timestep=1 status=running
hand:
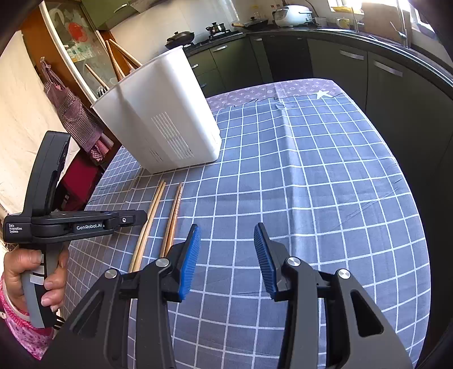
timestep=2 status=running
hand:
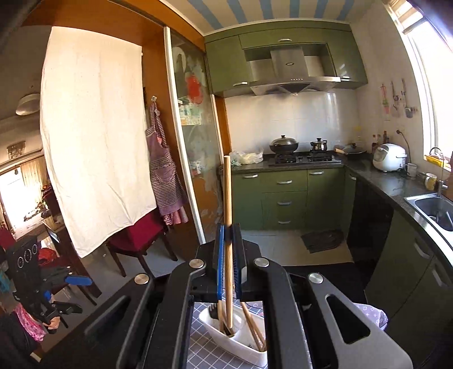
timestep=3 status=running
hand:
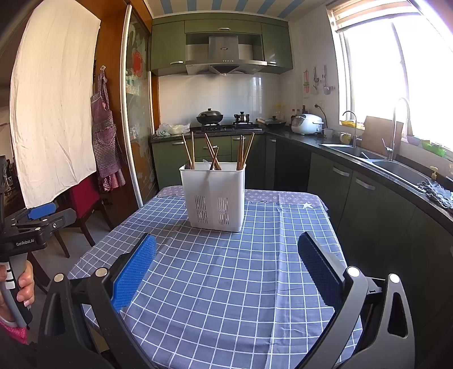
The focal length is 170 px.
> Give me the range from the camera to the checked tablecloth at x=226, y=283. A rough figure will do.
approx. 28cm
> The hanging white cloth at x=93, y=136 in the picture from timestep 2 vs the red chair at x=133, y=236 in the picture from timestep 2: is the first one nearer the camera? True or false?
true
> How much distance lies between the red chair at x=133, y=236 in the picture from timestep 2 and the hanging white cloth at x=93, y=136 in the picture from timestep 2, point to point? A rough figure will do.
approx. 80cm
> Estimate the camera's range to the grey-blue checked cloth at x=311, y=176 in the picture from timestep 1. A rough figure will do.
approx. 18cm
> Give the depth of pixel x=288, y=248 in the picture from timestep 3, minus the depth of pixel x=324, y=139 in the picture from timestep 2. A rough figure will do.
-147cm
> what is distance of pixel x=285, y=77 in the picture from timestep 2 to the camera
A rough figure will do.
approx. 146cm
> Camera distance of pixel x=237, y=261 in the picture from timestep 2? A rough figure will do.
approx. 8cm
